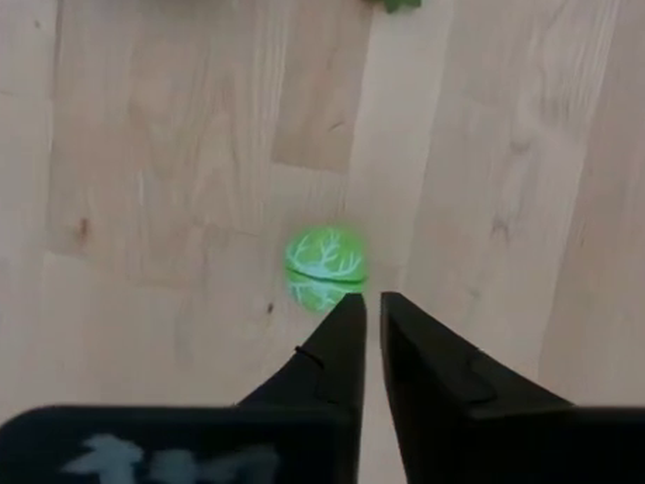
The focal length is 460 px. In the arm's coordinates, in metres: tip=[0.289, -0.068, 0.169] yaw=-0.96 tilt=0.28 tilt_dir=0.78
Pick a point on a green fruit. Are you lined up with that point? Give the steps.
Green fruit: pixel (325, 263)
Spot straight below the gripper: (358, 244)
Gap right in the image ≈ -0.018 m
Gap up in the image ≈ -0.010 m
Image right, in the arm's axes = (cos(yaw), sin(yaw)) = (cos(-0.96), sin(-0.96)) = (0.574, -0.819)
Image up, in the arm's axes = (-sin(yaw), cos(yaw)) = (0.819, 0.574)
Move = gap right × image right + gap up × image up = -0.018 × (0.574, -0.819) + (-0.010) × (0.819, 0.574) = (-0.019, 0.009) m
Goal = tip + move = (0.289, -0.068) + (-0.019, 0.009) = (0.270, -0.059) m
Distance to move = √((-0.019)² + 0.009²) = 0.021 m
Lined up (within 0.02 m)? 0.021 ≥ 0.02, so no
